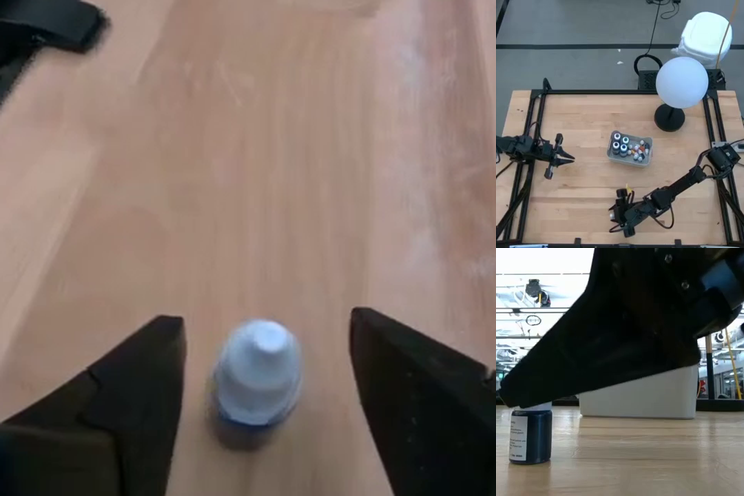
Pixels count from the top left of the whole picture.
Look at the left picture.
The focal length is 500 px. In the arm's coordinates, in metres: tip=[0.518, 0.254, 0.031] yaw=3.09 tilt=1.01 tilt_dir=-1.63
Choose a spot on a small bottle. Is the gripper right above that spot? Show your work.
Small bottle: pixel (257, 376)
Spot straight below the gripper: (259, 377)
Gap right in the picture: about -0.005 m
Gap up in the picture: about -0.017 m
Picture right, in the arm's axes = (cos(yaw), sin(yaw)) = (cos(3.09), sin(3.09)) = (-0.999, 0.052)
Picture up, in the arm's axes = (-sin(yaw), cos(yaw)) = (-0.052, -0.999)
Move = gap right * picture right + gap up * picture up = -0.005 * (-0.999, 0.052) + (-0.017) * (-0.052, -0.999) = (0.006, 0.017) m
Goal = tip + move = (0.518, 0.254) + (0.006, 0.017) = (0.524, 0.271) m
Distance to move = sqrt(0.006^2 + 0.017^2) = 0.018 m
Lined up (within 0.02 m)? 0.018 < 0.02, so yes
